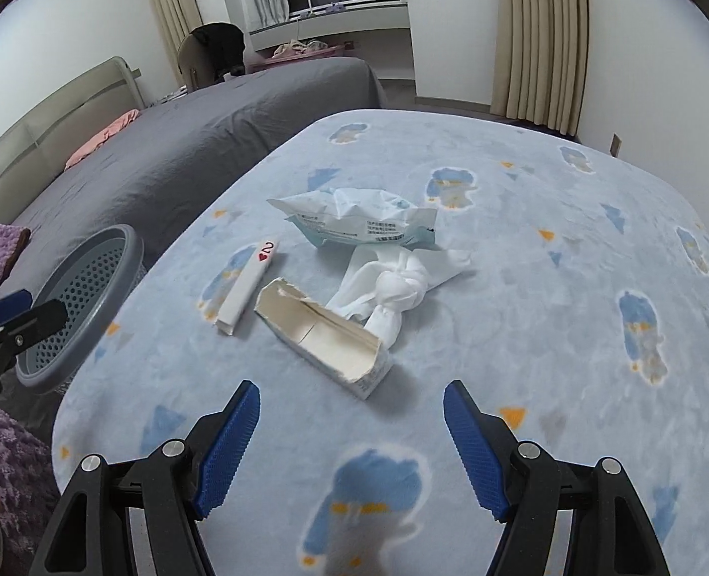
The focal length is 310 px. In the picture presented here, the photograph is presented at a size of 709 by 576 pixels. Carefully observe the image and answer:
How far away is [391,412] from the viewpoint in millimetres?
162

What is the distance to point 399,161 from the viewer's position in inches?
13.59

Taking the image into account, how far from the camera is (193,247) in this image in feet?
0.960

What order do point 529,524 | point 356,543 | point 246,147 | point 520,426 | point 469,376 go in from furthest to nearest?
1. point 246,147
2. point 469,376
3. point 520,426
4. point 356,543
5. point 529,524

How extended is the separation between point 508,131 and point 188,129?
2.270 feet

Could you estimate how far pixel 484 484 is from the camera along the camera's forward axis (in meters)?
0.067

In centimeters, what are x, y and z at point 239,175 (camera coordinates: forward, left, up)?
(66.4, 27.0, 27.1)

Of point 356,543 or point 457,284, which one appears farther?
point 457,284

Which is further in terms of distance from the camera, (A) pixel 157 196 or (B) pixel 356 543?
(A) pixel 157 196

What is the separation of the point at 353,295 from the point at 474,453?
0.142 metres

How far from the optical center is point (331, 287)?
22.9 centimetres

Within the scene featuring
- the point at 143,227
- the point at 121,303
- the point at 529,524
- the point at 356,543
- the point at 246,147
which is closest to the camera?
the point at 529,524

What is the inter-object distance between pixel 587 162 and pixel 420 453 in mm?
453

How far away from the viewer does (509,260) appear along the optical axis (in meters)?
0.224

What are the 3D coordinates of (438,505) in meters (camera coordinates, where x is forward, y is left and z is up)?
(0.124, -0.044, -0.109)

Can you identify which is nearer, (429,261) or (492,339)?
(492,339)

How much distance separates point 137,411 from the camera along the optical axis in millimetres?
176

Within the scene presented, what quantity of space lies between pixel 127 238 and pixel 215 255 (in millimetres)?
153

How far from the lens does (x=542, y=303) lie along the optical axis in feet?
0.636

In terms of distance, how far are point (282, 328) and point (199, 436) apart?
0.310 feet

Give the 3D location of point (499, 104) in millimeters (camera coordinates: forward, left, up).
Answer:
(1448, -849, 1109)

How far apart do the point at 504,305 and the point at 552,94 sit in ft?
5.881

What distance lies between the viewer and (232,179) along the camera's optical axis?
2.134 feet
